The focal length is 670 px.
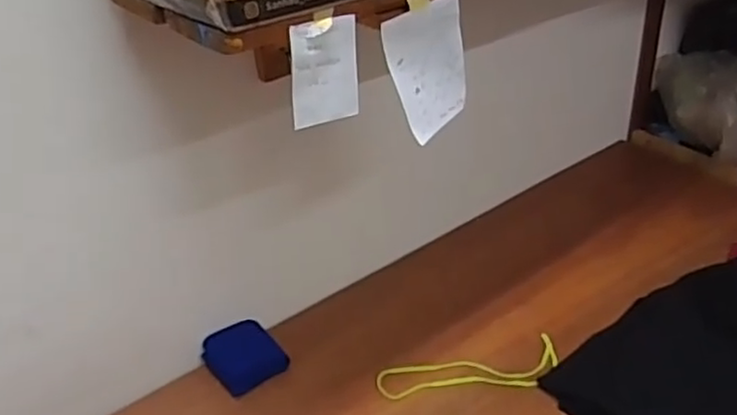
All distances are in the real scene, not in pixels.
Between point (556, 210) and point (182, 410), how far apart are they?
936 millimetres

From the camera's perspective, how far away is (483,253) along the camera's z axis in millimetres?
1432

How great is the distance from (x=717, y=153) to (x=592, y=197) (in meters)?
0.313

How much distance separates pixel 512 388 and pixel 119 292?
0.649m

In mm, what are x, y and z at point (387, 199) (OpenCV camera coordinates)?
(40, -16, 1364)

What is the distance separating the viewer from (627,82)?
5.569ft

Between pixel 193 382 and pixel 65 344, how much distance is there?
0.210m

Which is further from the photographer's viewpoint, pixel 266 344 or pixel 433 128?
pixel 266 344

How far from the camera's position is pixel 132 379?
1122 mm

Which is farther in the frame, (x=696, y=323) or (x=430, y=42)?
(x=696, y=323)

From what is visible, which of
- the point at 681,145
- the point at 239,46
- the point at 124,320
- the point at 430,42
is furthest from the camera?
the point at 681,145

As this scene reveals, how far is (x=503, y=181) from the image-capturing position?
1.582 meters

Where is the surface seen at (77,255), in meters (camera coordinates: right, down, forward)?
(-0.443, 0.073, 1.044)

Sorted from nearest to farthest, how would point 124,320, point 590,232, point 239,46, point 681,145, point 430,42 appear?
point 239,46 → point 430,42 → point 124,320 → point 590,232 → point 681,145

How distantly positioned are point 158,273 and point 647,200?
43.46 inches

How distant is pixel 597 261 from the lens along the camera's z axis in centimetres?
139.1

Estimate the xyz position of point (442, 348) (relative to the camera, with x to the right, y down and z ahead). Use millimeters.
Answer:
(129, 244, 1179)

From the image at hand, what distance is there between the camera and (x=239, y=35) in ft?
1.994

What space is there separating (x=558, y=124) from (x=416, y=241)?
0.496 metres

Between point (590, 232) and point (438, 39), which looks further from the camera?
point (590, 232)

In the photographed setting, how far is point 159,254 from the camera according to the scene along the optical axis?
111.4cm

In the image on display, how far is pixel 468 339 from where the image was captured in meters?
1.196

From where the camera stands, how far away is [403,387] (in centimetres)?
110.0
